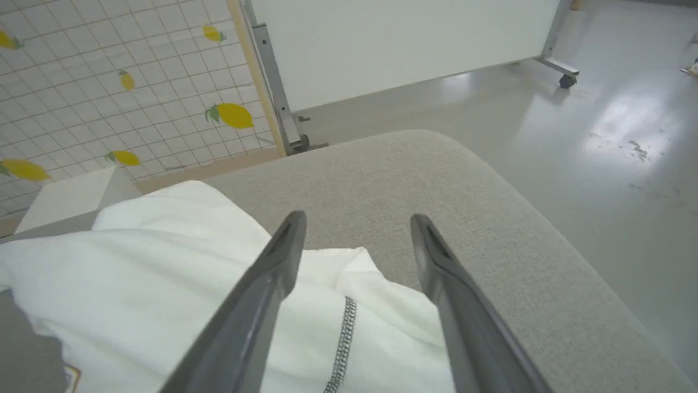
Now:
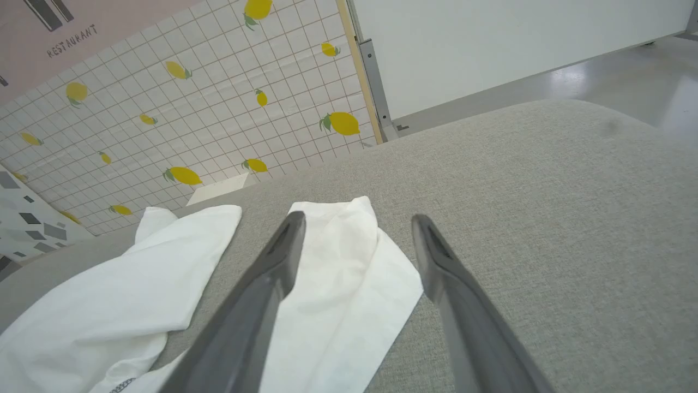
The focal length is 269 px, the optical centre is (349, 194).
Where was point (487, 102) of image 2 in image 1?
[383, 101]
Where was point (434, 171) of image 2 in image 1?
[304, 212]
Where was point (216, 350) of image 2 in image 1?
on the gripper
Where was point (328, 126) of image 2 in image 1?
[216, 118]
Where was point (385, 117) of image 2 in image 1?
[284, 108]
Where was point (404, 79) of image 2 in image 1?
[303, 71]
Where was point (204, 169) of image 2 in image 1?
[53, 162]
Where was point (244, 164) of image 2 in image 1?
[109, 156]
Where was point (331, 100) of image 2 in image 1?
[218, 89]
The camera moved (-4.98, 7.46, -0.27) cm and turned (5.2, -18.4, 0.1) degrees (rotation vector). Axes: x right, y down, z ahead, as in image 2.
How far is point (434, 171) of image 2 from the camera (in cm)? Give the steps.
Match in image 1: (304, 212)
Lens distortion: small
Without the rotation = (304, 212) rotated by (-5.2, 18.4, -0.1) degrees = (391, 237)
Parallax in y = 237 - 171 = 66 px
Pixels from centre = 237 - 194 = 43 px
Depth = (focal length * move down - pixels from centre * move ahead) / parallax = (269 * 7.46 - 43 * (-0.27)) / 66 = (2006.74 - (-11.61)) / 66 = 2018.35 / 66 = 30.6 cm
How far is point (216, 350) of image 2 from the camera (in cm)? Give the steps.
Match in image 1: it moves with the camera, so can't triangulate
Depth by eye ~ 6.3 cm
